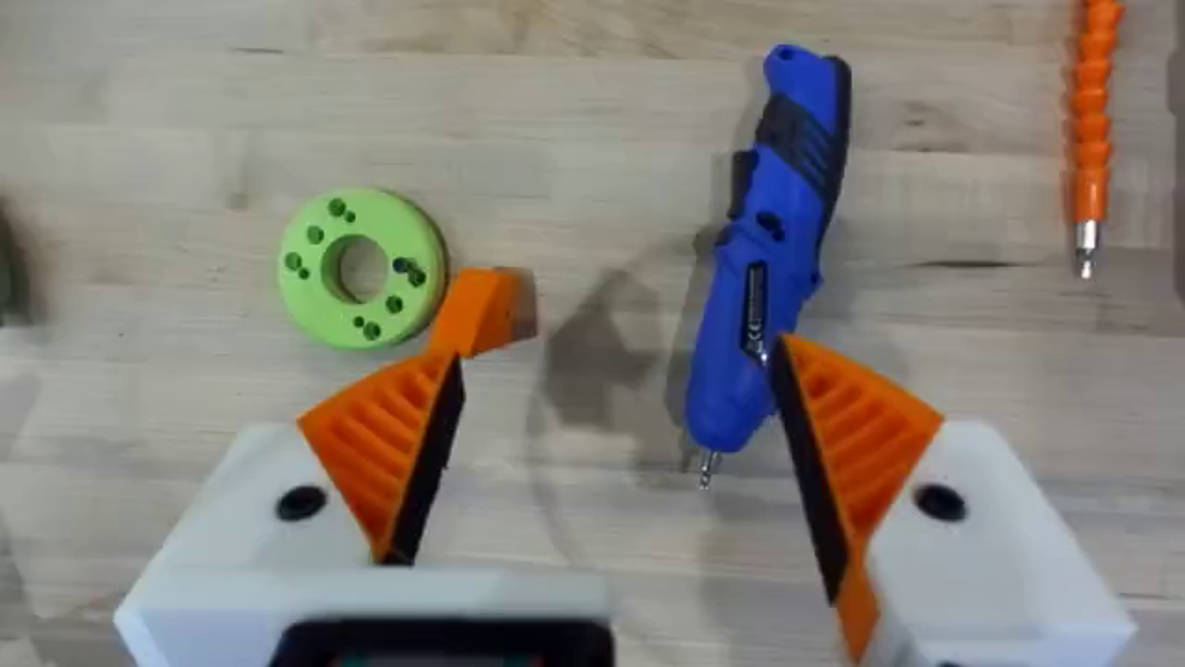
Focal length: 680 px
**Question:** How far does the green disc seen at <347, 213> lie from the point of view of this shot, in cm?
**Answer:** It's about 36.6 cm away.

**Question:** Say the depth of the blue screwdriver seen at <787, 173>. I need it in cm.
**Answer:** Depth: 32.8 cm.

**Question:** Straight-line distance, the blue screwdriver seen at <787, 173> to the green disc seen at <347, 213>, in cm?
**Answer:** approx 23.1 cm

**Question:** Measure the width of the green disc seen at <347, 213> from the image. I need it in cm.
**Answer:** I'd put it at 9.1 cm.

